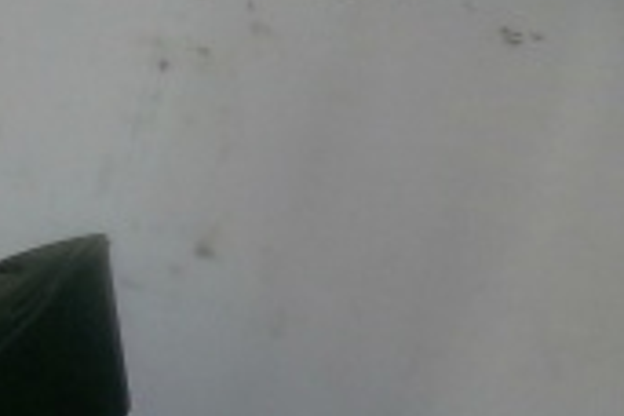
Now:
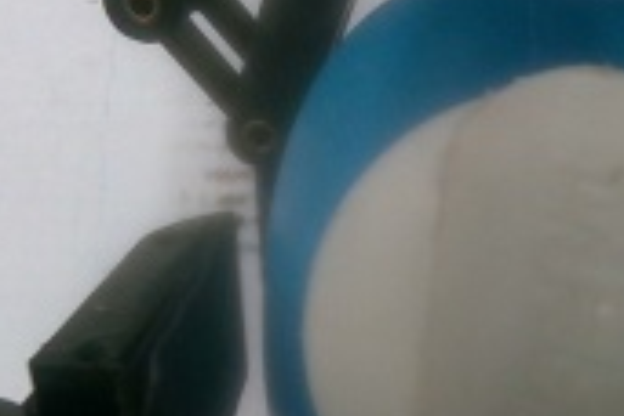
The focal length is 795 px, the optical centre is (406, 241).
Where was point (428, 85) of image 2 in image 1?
out of view
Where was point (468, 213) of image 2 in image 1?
out of view
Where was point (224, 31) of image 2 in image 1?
moved
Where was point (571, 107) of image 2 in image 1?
out of view
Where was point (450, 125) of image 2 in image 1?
out of view
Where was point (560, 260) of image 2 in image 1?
out of view
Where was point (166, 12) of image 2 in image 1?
moved
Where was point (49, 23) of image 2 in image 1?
out of view
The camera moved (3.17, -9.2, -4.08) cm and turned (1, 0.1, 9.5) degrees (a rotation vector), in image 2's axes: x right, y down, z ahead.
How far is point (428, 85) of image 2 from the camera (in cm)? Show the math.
In image 1: out of view, so can't triangulate
Estimated depth ≈ 6.5 cm
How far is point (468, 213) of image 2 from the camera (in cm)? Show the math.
In image 1: out of view, so can't triangulate
Estimated depth ≈ 5.6 cm
